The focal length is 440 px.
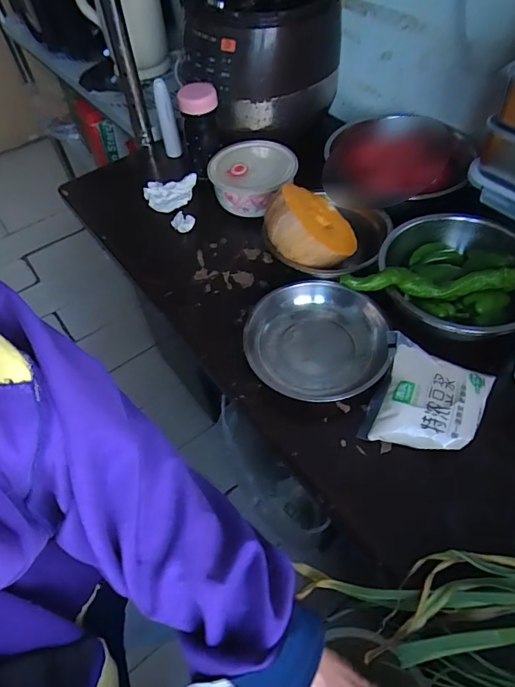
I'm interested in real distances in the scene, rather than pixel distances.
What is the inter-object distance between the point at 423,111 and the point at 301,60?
274 mm

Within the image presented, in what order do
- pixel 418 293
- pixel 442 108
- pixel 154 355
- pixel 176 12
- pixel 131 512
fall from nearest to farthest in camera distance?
pixel 131 512 < pixel 418 293 < pixel 442 108 < pixel 176 12 < pixel 154 355

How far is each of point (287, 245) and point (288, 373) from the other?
0.19 m

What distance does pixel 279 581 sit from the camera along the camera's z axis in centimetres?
29.0

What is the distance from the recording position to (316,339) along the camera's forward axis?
632mm

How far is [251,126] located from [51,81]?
0.92m

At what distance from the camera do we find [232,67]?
726mm

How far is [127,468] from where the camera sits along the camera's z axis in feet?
0.92

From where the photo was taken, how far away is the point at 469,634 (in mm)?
382

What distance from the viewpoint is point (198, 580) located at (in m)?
0.27

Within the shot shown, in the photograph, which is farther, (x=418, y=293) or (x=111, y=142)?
(x=111, y=142)

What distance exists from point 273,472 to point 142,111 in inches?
31.62

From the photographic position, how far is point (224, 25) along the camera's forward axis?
2.374ft

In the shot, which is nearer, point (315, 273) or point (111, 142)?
point (315, 273)

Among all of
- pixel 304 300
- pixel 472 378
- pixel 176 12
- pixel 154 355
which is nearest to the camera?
pixel 472 378

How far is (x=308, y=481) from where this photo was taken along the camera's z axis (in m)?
0.52

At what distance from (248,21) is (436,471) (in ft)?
2.50

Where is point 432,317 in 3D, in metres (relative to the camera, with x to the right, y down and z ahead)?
(0.218, -0.033, 0.548)

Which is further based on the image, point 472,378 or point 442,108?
point 442,108

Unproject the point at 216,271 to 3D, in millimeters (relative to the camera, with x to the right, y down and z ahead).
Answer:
(-65, -116, 704)

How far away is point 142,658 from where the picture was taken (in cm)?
104.1

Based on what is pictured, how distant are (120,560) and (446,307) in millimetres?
486

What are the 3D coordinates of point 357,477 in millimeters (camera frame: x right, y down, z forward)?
(117, 155, 510)
